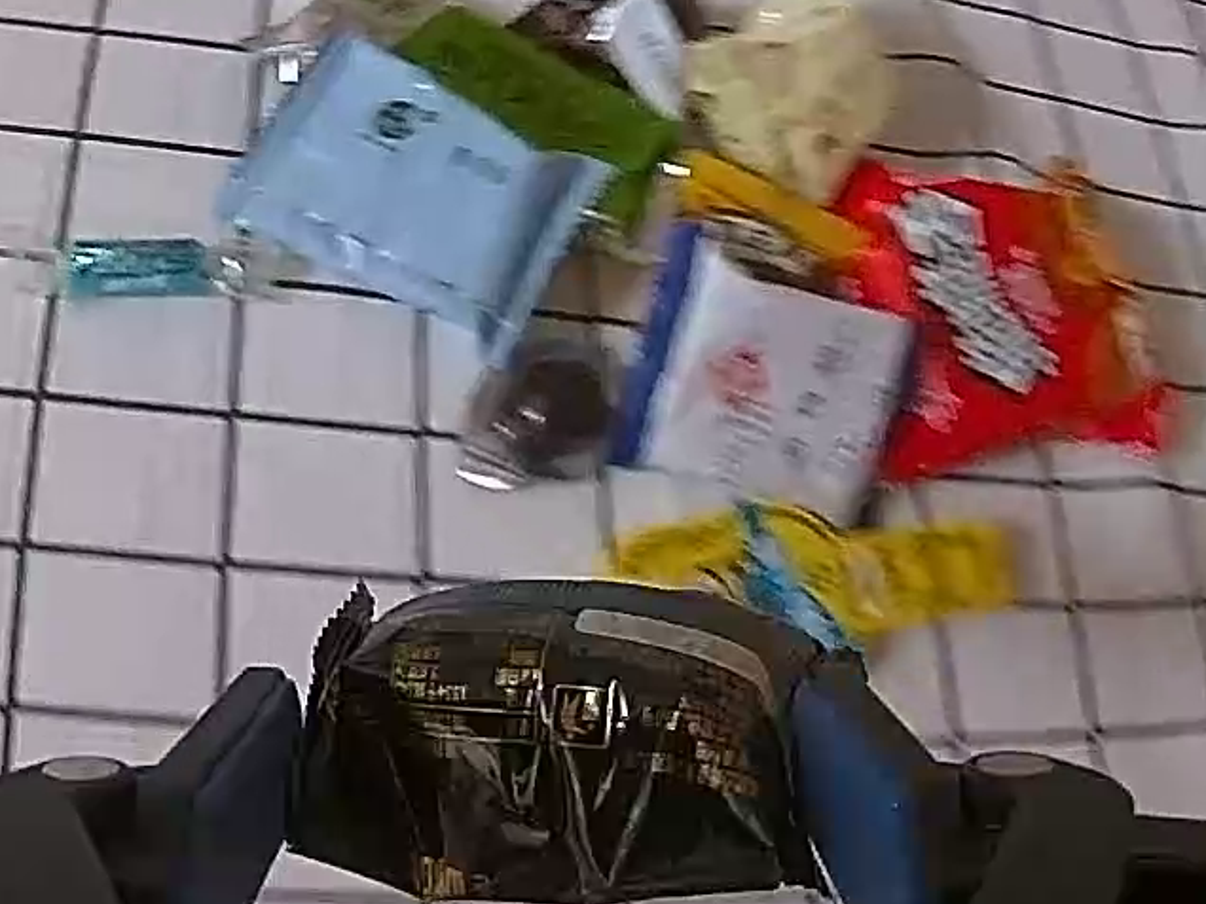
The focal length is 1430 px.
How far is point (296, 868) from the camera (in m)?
0.291
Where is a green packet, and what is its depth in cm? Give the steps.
Location: (482, 59)
Edges: (438, 7), (653, 187)
Span in the image = √((653 − 438)² + (187 − 7)²) = 280 px
Real span ≈ 7.9 cm
Depth = focal length × real span ÷ span in the image = 1430 × 7.9 ÷ 280 = 40.3 cm
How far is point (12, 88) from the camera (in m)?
0.359
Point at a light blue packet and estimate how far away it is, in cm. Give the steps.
Location: (387, 180)
Edges: (270, 118), (554, 267)
Span in the image = √((554 − 270)² + (267 − 118)²) = 321 px
Real span ≈ 8.4 cm
Depth = focal length × real span ÷ span in the image = 1430 × 8.4 ÷ 321 = 37.4 cm
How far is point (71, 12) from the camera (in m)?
0.376
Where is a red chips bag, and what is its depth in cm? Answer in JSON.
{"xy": [1009, 283], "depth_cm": 38.8}
